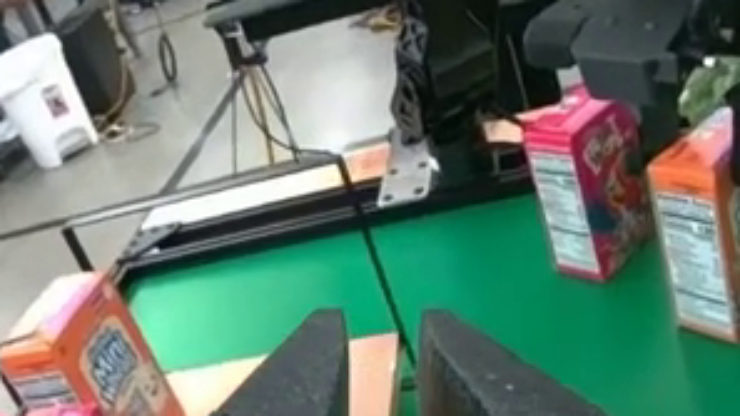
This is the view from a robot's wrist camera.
how much farther the spot at pixel (337,135) is than the spot at pixel (409,8) (cm): 255.4
camera depth of the spot at pixel (462,140) (cm): 74.5
depth reading for the spot at pixel (713,349) (cm): 51.1
the spot at pixel (409,372) distance from lens (cm): 57.5
point-to-point distance the spot at pixel (337,135)–the spot at pixel (409,8) (cm): 256.3
